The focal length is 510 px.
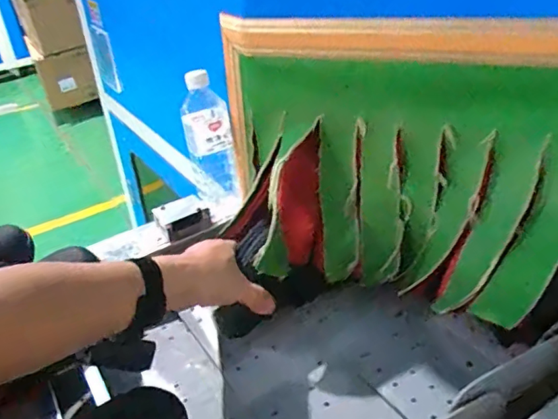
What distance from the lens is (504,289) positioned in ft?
1.77

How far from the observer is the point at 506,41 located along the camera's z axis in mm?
546

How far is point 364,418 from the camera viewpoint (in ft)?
1.77

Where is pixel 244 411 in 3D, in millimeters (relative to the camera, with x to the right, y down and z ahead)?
(-39, 218, 560)

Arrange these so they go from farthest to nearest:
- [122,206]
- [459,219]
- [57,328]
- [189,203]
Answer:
[122,206] > [189,203] > [459,219] > [57,328]

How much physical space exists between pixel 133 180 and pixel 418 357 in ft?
3.60

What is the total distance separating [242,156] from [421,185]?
26.9cm

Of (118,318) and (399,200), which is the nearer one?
(118,318)

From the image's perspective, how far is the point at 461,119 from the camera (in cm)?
59.1

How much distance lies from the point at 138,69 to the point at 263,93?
0.99m

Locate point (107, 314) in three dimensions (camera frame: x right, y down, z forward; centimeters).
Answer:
(-14.6, 8.9, 43.0)

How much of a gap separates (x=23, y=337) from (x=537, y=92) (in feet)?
1.77

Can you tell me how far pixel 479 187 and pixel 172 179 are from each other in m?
1.03

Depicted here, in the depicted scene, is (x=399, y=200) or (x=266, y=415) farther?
(x=399, y=200)

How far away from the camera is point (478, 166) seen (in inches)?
23.24

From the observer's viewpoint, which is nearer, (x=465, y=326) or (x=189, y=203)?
(x=465, y=326)

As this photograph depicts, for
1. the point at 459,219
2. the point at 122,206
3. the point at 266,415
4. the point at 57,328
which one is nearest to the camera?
the point at 57,328

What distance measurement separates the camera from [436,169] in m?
0.62

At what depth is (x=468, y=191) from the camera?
0.60m

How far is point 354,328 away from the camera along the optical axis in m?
0.62

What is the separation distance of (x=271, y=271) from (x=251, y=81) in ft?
0.85

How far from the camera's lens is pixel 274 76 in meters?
0.67

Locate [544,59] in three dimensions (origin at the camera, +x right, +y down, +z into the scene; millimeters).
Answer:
(272, -155, 541)
